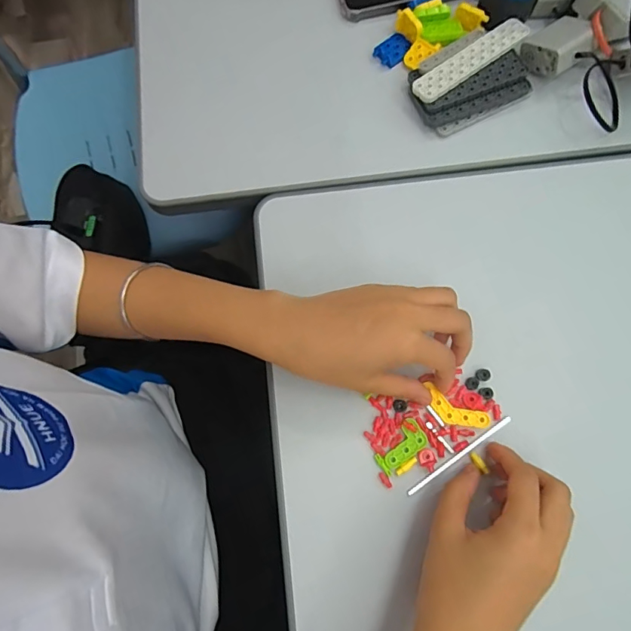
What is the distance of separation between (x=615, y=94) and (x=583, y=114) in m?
0.039

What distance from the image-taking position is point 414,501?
1.105ft

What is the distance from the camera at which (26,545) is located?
213 mm

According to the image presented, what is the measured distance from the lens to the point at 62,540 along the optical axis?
9.07 inches

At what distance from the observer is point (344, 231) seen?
16.50 inches

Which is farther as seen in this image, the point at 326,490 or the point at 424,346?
the point at 326,490

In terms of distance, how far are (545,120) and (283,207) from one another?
10.05 inches

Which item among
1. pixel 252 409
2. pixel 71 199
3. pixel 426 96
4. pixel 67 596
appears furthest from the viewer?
pixel 71 199

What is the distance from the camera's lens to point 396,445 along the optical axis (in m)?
0.345

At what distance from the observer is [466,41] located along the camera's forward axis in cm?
41.8

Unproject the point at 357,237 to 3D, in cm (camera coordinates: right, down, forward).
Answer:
(4.0, -7.4, 42.5)

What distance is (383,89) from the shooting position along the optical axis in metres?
0.431

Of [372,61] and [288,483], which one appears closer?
[288,483]

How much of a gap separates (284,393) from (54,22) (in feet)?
5.051

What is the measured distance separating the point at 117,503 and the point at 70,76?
80.3cm

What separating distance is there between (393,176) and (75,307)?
0.295 meters

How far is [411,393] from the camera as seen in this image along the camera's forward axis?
0.335 metres

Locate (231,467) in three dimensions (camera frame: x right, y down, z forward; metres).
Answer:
(-0.106, 0.191, 0.564)

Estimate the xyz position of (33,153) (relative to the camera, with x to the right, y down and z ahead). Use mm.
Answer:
(-468, -269, 757)

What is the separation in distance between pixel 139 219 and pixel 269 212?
0.383 metres

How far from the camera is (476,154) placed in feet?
1.323

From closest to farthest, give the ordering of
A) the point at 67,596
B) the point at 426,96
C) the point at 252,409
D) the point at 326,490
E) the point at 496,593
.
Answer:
the point at 67,596 < the point at 496,593 < the point at 326,490 < the point at 426,96 < the point at 252,409
